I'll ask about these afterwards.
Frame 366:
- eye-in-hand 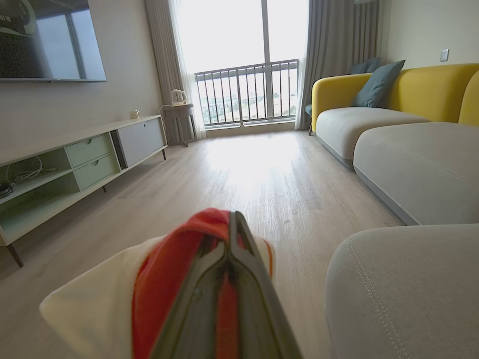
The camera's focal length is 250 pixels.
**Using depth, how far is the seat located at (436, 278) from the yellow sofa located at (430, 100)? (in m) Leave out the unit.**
1.76

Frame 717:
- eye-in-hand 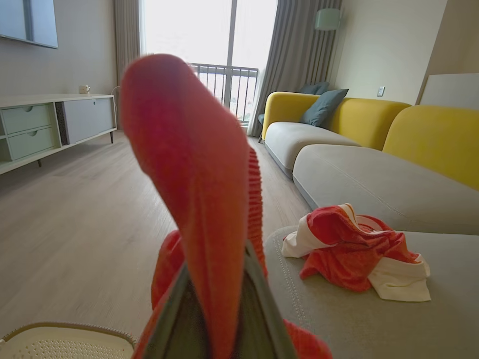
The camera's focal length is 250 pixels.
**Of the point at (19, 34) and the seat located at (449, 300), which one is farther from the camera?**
point at (19, 34)

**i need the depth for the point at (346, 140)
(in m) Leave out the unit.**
1.89

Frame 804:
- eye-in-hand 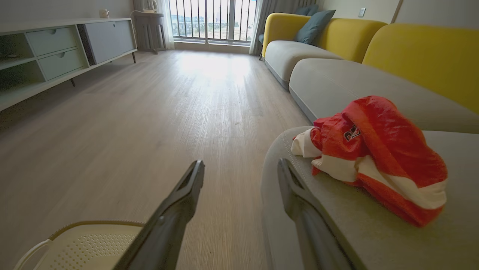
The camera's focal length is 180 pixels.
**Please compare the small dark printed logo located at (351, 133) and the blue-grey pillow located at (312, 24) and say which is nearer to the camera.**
small dark printed logo

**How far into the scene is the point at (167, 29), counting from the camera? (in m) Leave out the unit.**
3.12

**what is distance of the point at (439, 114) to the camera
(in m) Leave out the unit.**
0.67

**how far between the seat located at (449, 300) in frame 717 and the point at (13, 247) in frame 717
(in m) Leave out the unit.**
1.36

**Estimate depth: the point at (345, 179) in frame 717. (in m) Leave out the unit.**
1.11

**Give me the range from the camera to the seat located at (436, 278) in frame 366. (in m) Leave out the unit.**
0.37

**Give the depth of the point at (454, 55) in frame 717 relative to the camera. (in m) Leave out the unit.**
1.84

